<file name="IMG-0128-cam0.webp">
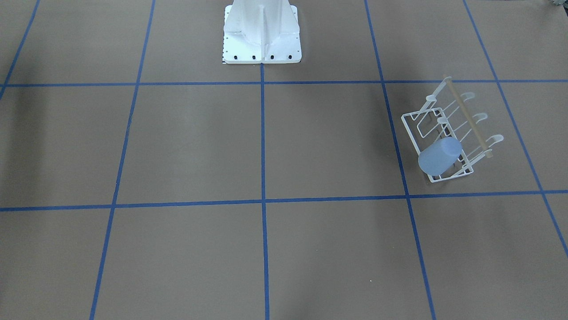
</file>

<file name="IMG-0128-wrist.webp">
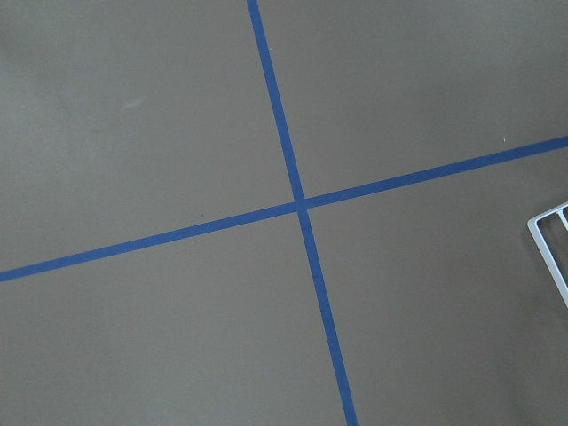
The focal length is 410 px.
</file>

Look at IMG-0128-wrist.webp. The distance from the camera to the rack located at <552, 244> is 37.6 cm.
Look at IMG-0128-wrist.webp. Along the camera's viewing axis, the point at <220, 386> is 40.0 cm out.
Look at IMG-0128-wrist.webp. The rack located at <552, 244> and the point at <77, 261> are 45.9 cm apart.
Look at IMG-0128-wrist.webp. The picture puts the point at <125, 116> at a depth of 42.4 cm.
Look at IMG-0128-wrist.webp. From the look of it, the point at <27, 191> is 43.0 cm from the camera.
